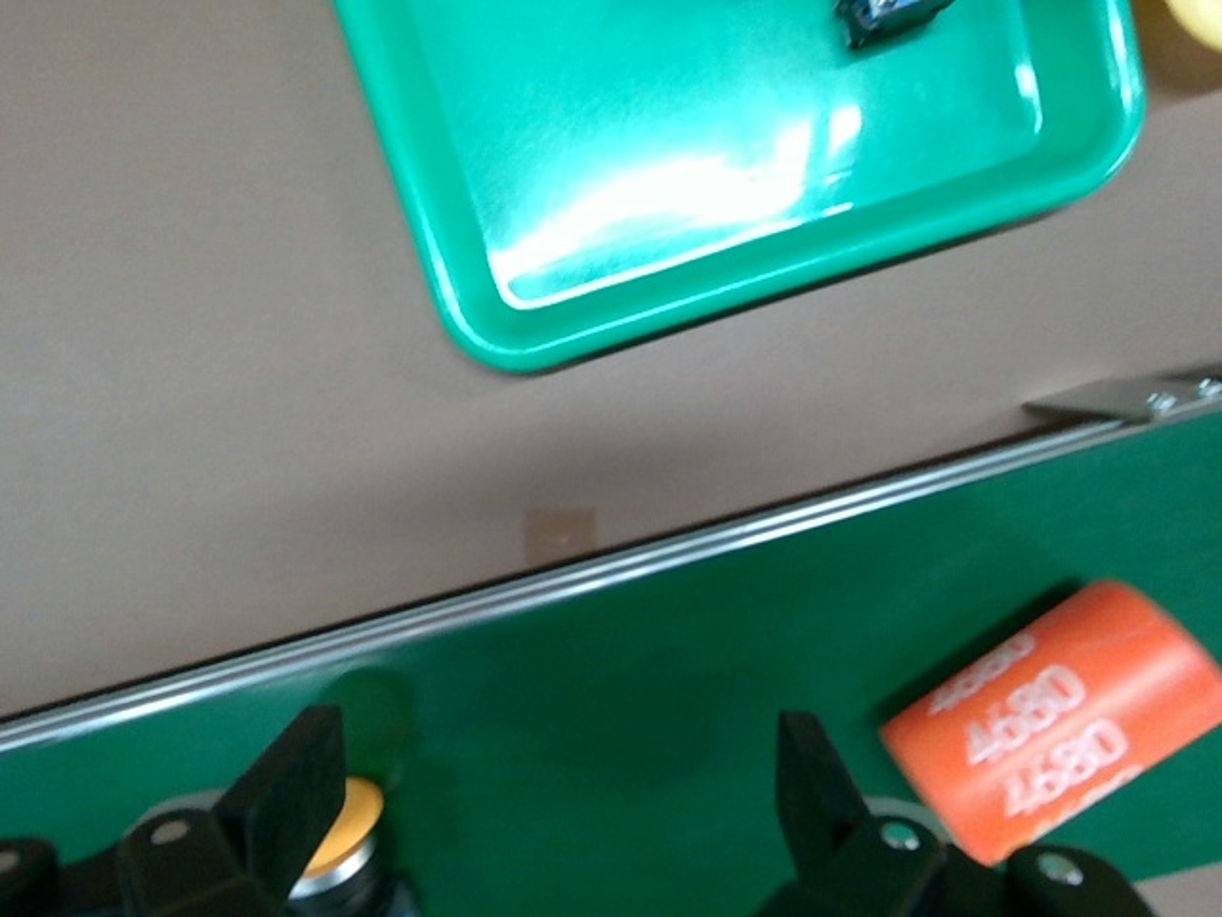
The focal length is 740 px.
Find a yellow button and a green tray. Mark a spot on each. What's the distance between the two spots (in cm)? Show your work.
Yellow button: pixel (363, 797), depth ≈ 23.4 cm
Green tray: pixel (631, 170), depth ≈ 27.6 cm
Gap across the image ≈ 23.2 cm
Depth gap = 27.6 - 23.4 = 4.2 cm
Straight-line distance = √(gap across the image² + depth gap²) = √(23.2² + 4.2²) = 23.6 cm
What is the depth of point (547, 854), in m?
0.243
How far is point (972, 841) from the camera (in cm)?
20.2
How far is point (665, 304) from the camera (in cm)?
25.9
